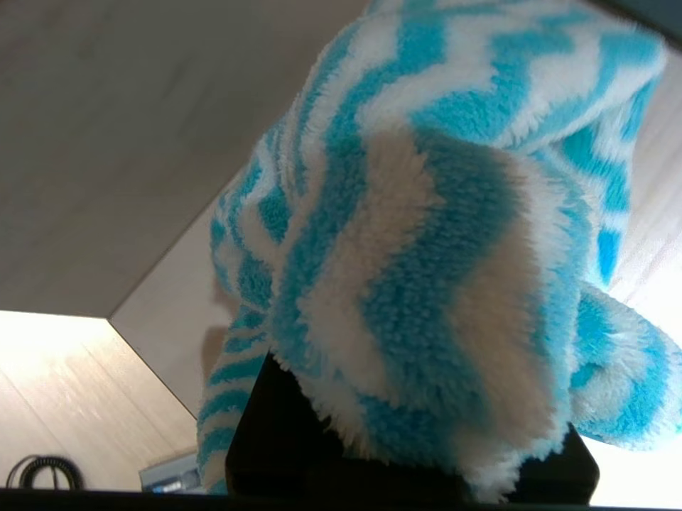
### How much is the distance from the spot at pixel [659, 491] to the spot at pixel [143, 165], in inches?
10.6

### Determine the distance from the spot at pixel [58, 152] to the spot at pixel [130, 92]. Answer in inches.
1.4

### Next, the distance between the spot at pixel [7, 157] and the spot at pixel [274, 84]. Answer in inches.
5.1

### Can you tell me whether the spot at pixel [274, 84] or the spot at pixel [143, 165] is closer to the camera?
spot at pixel [143, 165]

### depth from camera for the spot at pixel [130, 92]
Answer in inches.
6.9

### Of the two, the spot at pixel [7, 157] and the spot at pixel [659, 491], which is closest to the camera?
spot at pixel [7, 157]

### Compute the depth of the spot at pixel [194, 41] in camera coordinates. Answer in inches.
7.2

